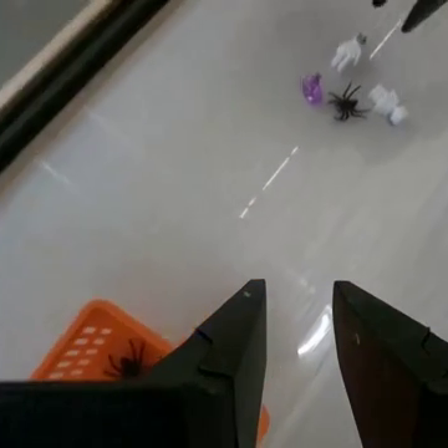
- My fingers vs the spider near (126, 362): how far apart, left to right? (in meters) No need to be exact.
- About 0.10m to the left.
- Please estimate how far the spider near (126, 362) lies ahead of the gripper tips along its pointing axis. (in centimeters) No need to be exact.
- That'd be 11cm.
